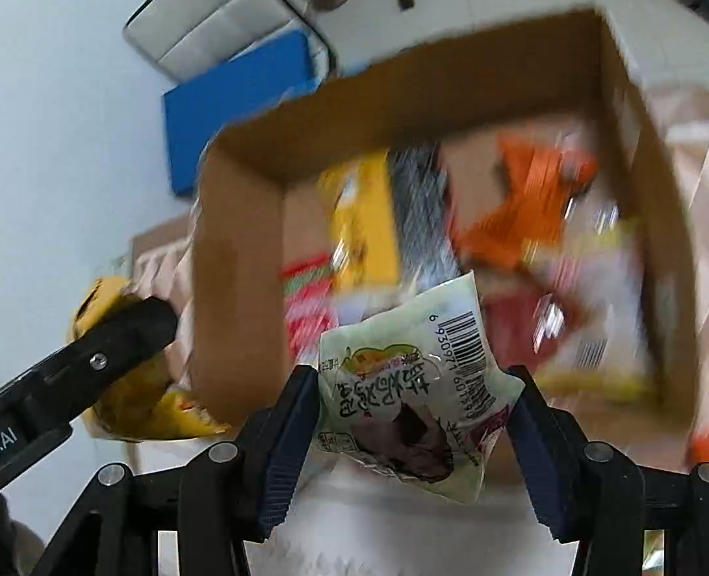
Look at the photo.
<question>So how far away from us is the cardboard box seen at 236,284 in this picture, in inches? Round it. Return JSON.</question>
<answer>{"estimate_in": 14}</answer>
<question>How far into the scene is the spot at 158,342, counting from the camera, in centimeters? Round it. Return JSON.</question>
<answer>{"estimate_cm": 13}</answer>
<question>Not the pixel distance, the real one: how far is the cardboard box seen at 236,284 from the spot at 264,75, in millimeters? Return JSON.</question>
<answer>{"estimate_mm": 657}</answer>
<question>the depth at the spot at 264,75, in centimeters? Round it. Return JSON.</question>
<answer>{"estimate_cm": 80}</answer>
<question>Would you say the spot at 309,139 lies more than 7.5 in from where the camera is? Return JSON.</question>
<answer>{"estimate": true}</answer>
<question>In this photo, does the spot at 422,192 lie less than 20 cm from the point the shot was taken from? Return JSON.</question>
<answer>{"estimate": false}</answer>
